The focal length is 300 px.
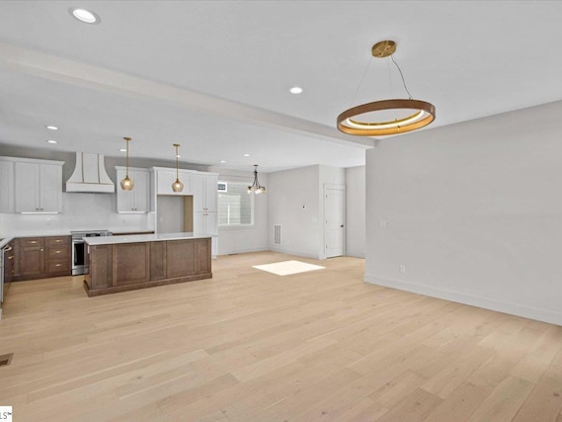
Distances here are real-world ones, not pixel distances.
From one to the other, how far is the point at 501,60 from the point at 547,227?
236 cm

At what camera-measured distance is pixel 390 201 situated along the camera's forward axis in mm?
5570

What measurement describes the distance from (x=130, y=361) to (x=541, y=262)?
4.93 m

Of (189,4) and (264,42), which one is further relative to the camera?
(264,42)

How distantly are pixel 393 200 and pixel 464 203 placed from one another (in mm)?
1206

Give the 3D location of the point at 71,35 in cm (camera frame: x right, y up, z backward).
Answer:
(-165, 139, -234)

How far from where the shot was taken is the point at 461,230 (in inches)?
181

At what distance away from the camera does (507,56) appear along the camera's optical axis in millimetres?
2658

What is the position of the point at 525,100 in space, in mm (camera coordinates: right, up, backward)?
(3020, 1364, -3692)

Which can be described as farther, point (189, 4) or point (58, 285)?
point (58, 285)

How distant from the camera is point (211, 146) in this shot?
248 inches

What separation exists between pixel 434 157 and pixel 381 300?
2.48 m

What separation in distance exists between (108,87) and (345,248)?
783cm

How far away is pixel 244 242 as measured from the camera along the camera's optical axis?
10001mm

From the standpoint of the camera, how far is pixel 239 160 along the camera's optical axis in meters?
7.95

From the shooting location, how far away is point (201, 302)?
456cm

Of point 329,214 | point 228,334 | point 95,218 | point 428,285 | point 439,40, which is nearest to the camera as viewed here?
point 439,40

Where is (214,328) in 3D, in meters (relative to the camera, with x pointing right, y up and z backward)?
(-0.79, -1.41, -3.56)

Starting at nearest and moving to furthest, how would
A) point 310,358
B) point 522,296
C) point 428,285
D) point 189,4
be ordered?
point 189,4
point 310,358
point 522,296
point 428,285

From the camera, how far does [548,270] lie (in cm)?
380

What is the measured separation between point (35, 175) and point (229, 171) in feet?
16.1

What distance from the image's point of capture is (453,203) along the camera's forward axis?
4.68m

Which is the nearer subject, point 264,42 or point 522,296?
point 264,42
